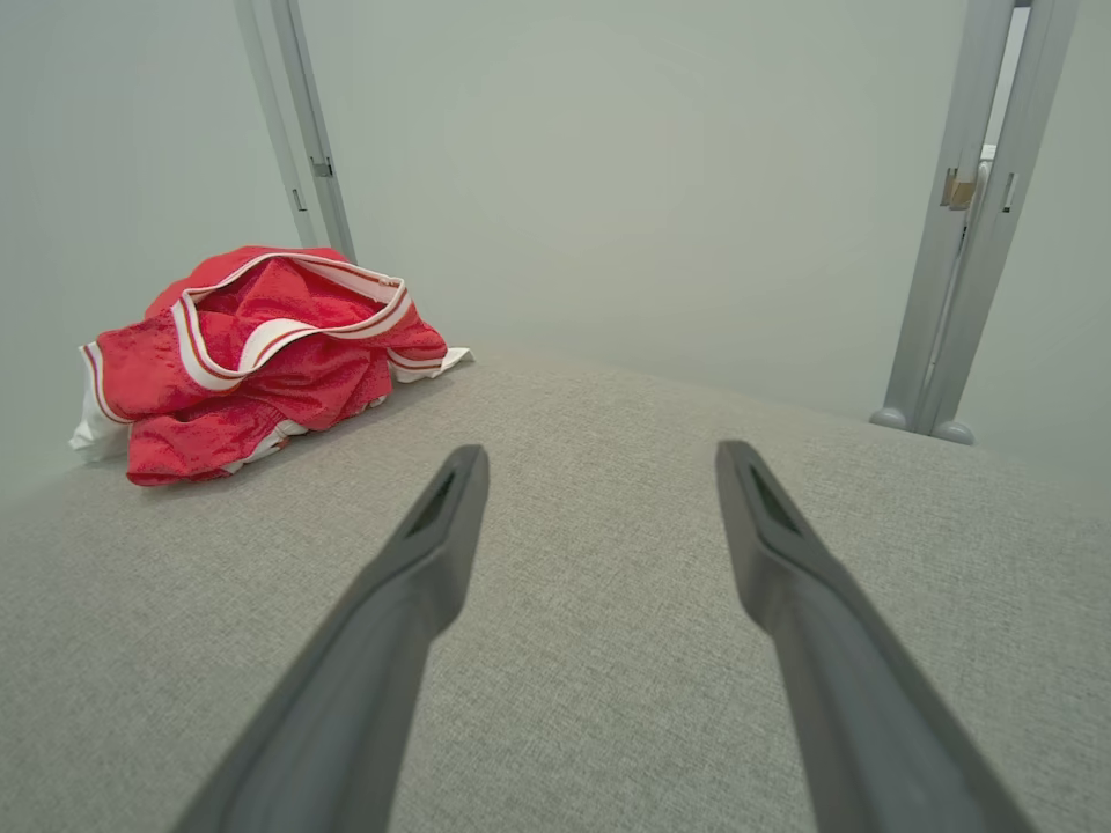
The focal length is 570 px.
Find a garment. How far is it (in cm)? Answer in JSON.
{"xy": [274, 339], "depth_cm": 36.0}
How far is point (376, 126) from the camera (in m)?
0.92
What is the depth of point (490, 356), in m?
0.53
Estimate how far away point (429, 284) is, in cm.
101.2
